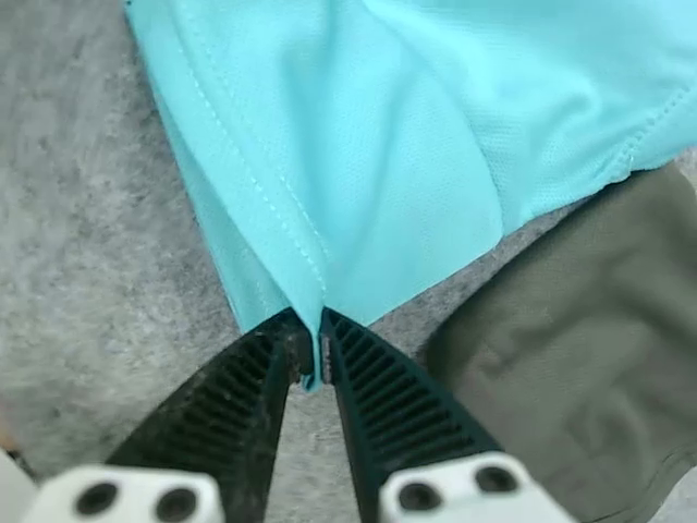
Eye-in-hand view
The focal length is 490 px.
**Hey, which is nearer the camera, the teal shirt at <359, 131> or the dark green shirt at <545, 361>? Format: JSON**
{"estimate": "teal shirt"}

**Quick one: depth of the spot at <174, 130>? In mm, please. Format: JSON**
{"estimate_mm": 143}

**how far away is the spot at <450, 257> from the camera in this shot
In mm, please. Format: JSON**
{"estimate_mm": 173}

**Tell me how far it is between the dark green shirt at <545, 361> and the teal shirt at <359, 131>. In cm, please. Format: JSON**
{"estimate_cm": 13.1}

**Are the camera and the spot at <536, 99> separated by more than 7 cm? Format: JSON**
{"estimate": true}

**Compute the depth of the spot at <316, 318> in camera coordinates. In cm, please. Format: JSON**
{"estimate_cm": 13.7}

